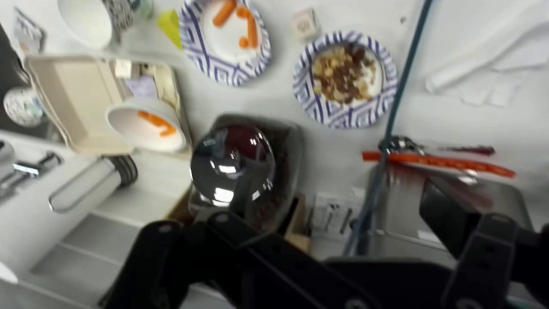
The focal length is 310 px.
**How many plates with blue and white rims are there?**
Two plates

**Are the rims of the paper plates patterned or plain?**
Patterned

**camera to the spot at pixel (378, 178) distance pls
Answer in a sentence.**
The distance from the camera to the spot at pixel (378, 178) is 51.3 cm.

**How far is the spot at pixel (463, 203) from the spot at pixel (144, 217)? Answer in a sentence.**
In the real scene, the spot at pixel (463, 203) and the spot at pixel (144, 217) are separated by 81.1 cm, point to point.

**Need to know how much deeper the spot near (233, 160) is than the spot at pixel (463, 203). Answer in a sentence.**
The range offset of the spot near (233, 160) beyond the spot at pixel (463, 203) is 32.4 cm.

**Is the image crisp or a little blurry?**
The image is a little blurry.

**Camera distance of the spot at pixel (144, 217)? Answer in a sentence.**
In this image, the depth of the spot at pixel (144, 217) is roughly 81.0 cm.

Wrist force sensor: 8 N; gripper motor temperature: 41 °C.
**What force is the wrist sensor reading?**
8 N

